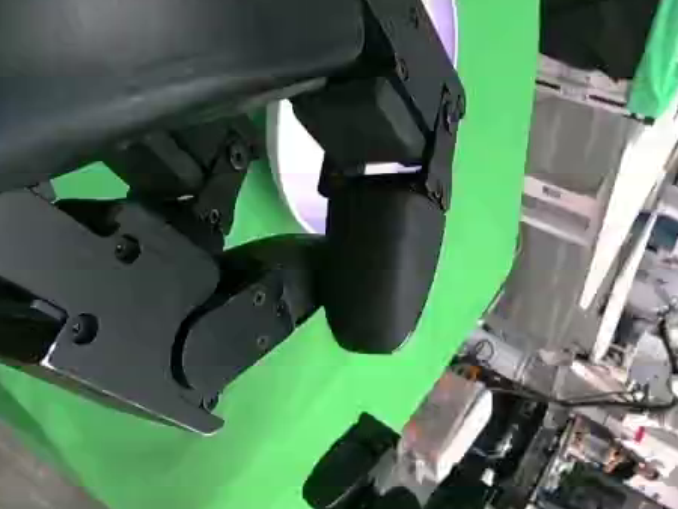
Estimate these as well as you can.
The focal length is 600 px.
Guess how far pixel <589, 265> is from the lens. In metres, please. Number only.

1.53

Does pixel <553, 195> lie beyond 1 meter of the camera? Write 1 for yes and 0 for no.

1

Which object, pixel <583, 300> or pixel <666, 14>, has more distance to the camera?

pixel <583, 300>

